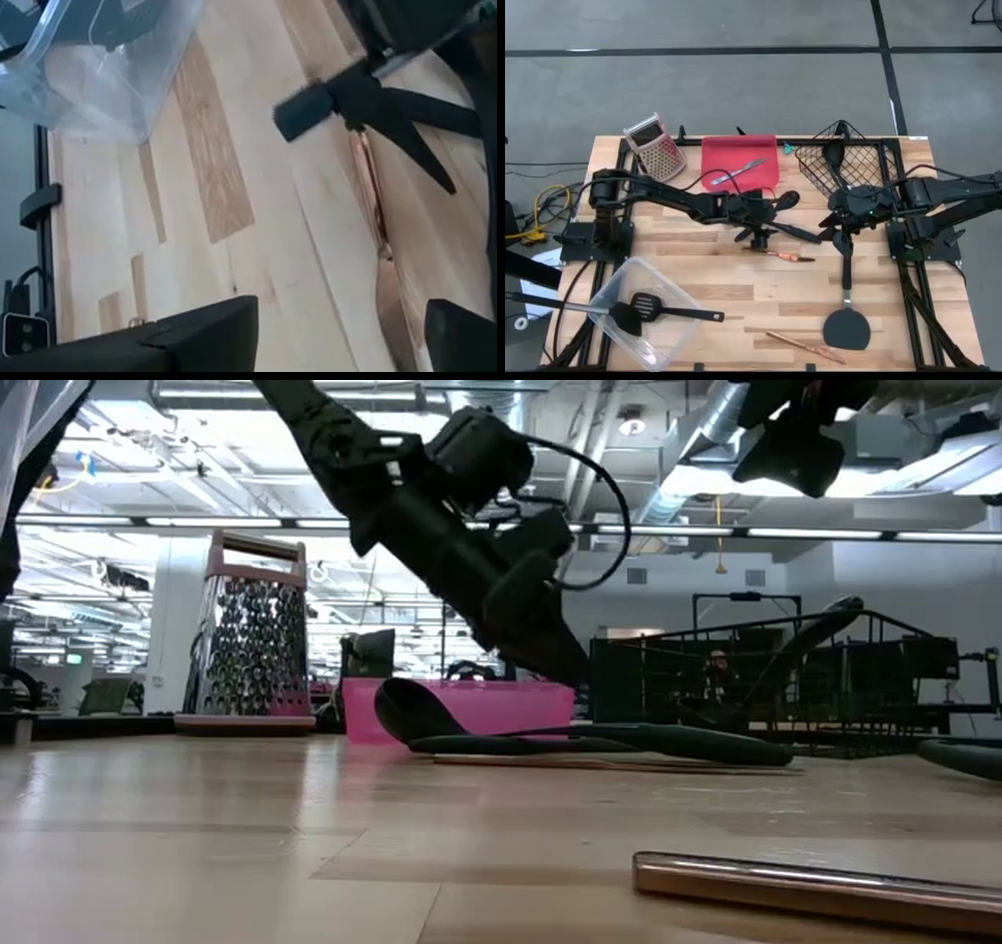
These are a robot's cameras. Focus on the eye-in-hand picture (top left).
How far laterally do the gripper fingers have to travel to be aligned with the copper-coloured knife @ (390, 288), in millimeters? right 53 millimeters
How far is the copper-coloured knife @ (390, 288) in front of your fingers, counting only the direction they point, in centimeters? 19.1 centimeters
